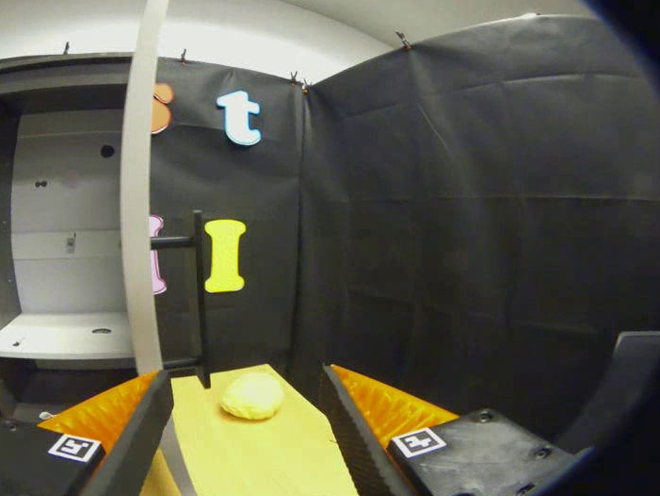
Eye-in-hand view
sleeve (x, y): Can't see any sleeve.
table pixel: (242, 464)
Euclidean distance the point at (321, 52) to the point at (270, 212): 1186 millimeters.
